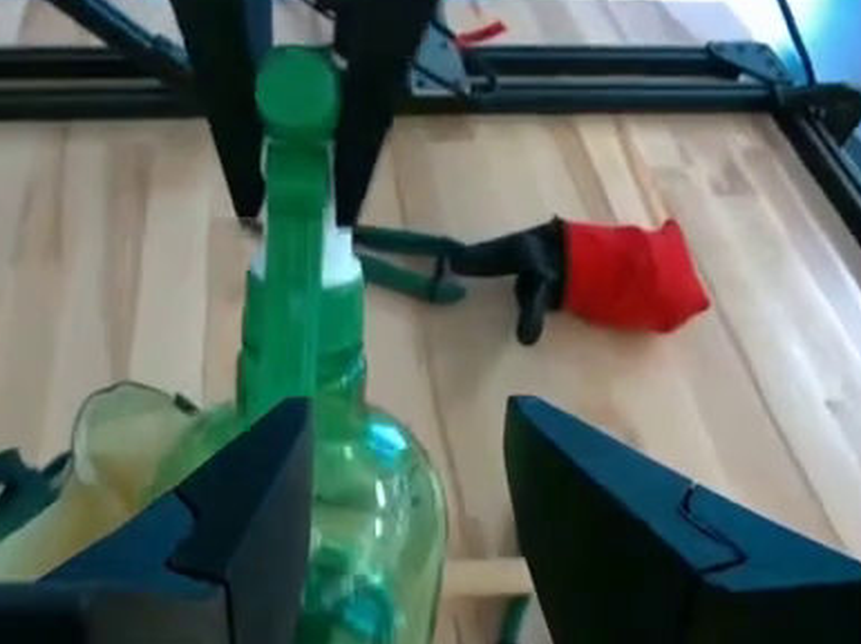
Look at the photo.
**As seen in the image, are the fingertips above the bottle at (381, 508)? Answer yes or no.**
Yes.

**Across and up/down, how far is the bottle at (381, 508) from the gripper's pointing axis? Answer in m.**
In the gripper's own frame, pointing the fingers straight at the bottle at (381, 508) calls for a shift of 0.005 meters to the left and 0.042 meters down.

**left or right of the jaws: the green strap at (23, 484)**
Looks like left.

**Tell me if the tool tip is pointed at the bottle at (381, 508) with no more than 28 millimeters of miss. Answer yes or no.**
No

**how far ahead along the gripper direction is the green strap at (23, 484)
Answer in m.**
That'd be 0.131 meters.

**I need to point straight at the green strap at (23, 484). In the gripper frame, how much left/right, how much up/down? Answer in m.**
Move the gripper 0.132 meters to the left and 0.098 meters down.

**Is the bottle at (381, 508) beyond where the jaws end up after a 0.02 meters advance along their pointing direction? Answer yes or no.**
Yes

